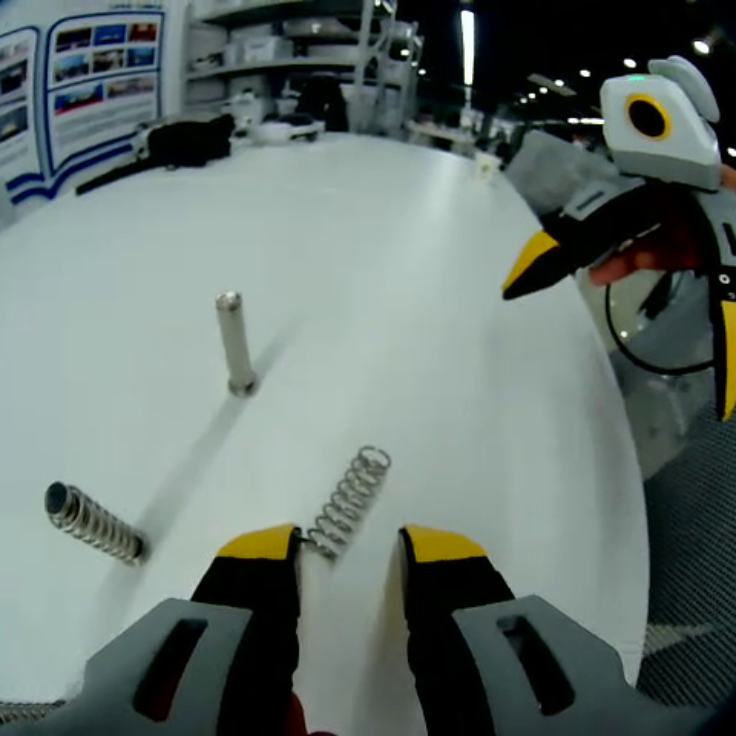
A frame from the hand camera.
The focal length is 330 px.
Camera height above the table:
13.5 centimetres.
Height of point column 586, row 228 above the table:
10.7 centimetres.
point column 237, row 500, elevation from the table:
0.0 centimetres.
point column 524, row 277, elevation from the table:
6.7 centimetres.
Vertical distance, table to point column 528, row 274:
7.0 centimetres.
